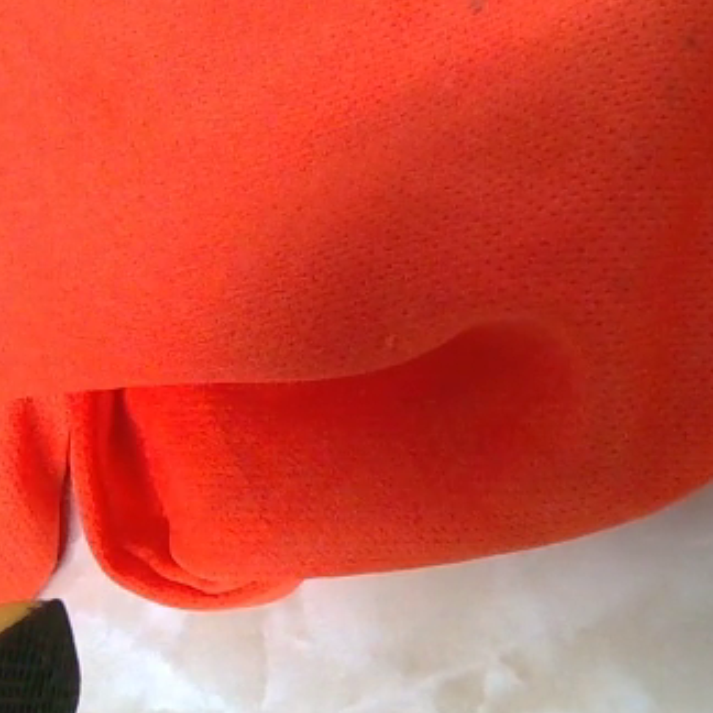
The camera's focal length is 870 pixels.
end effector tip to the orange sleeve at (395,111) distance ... 61 mm
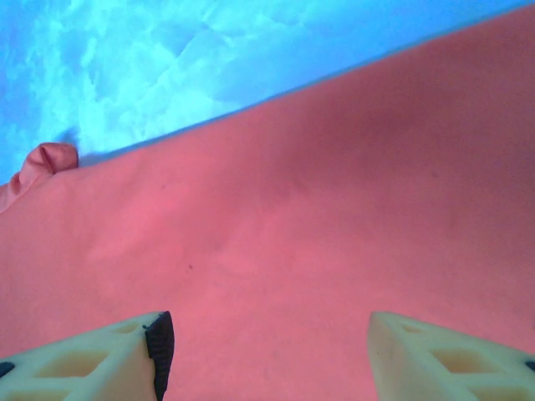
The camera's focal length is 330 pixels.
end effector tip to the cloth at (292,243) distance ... 94 mm
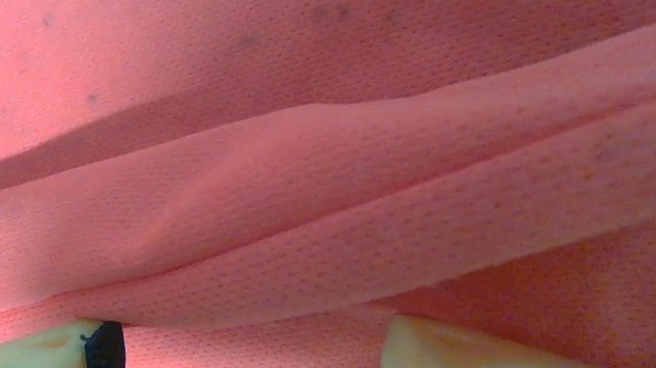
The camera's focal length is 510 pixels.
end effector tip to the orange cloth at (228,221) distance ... 23 mm
